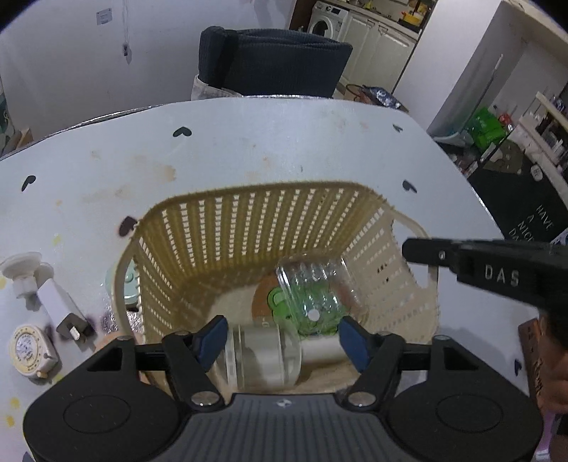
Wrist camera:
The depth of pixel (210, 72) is 473mm.
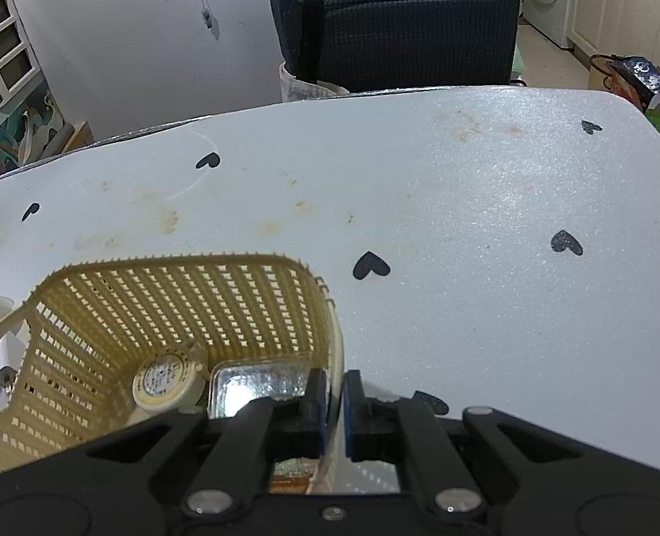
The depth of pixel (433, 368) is 259mm.
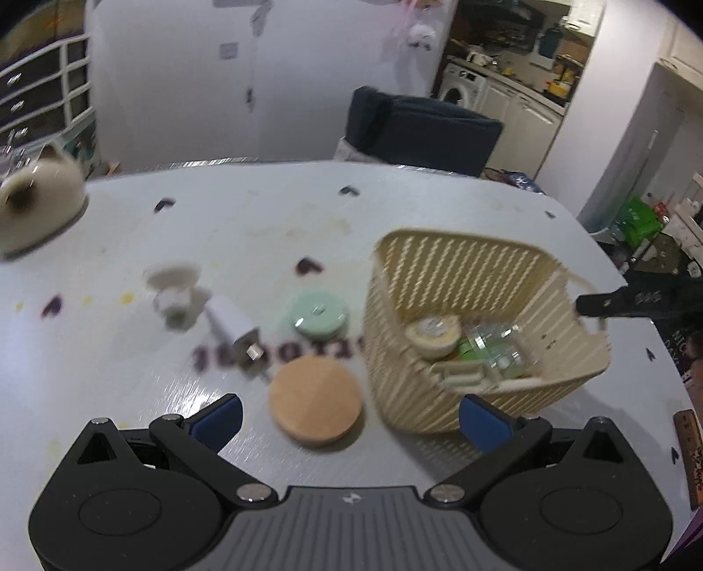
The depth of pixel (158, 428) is 82mm.
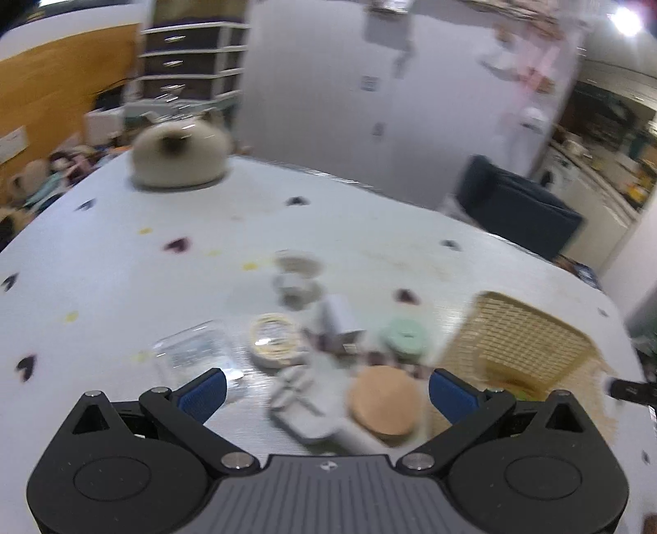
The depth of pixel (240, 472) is 57mm.
